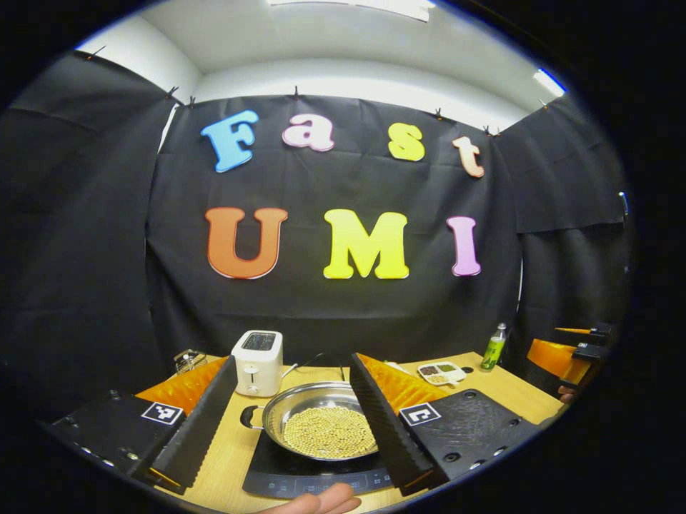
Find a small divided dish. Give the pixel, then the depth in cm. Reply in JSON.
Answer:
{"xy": [441, 372], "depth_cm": 62.5}

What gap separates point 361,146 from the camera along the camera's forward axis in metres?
0.936

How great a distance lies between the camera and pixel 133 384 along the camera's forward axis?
53.9cm

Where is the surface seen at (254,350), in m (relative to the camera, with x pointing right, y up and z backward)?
(-0.214, -0.269, -0.499)

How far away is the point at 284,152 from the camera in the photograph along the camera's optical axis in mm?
872

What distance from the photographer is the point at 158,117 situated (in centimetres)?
69.2

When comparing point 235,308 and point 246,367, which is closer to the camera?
point 246,367

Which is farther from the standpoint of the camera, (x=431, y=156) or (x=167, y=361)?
(x=431, y=156)

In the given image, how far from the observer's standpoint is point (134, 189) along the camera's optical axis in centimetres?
67.2

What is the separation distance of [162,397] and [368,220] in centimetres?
91.4

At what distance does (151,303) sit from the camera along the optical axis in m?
0.729

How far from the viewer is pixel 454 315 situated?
87.3cm

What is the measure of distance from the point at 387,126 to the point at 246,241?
0.922 metres

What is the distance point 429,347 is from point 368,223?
643 millimetres

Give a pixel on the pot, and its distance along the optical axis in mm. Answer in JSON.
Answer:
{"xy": [322, 422], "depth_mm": 344}

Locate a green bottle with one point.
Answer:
(494, 347)

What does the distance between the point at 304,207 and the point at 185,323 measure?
757mm

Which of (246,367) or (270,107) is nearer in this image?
(246,367)

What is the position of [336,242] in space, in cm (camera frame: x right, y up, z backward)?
(-2.5, 6.5, -88.7)

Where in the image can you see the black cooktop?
(309, 480)

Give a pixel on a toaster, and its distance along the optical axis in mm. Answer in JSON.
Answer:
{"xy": [256, 362], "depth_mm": 470}

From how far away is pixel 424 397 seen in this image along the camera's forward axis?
0.279 feet
